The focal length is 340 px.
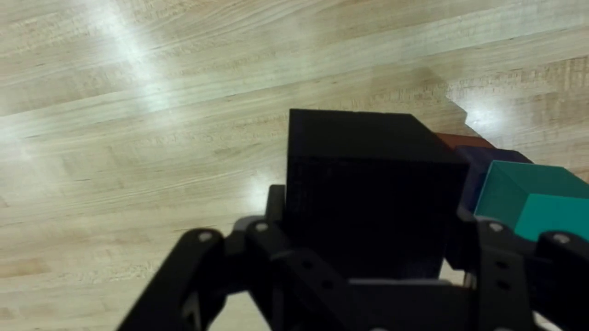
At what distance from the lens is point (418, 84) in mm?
301

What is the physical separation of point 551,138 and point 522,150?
0.079 ft

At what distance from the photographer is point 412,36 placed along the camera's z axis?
0.285 meters

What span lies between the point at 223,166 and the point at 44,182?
220 mm

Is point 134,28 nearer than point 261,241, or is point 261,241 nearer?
point 261,241

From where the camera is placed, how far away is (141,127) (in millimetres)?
350

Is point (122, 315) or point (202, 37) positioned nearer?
point (202, 37)

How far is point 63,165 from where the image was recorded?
38.1 centimetres

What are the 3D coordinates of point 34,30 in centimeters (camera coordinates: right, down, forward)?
(-24.4, -12.7, 31.6)

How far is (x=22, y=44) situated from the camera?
0.324m

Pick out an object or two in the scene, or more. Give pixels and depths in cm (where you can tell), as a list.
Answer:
- black cube (358, 135): 14.3 cm
- dark blue cube (490, 158)
- green cube (552, 213): 17.4 cm

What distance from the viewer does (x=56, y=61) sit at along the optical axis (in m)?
0.328

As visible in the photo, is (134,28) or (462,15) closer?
(462,15)

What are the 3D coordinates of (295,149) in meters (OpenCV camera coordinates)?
(0.000, -0.006, 0.127)

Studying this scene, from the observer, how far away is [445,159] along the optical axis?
0.123 metres

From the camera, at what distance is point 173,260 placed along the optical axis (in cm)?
10.0

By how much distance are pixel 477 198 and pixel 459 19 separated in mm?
151

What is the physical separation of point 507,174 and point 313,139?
13.3 centimetres
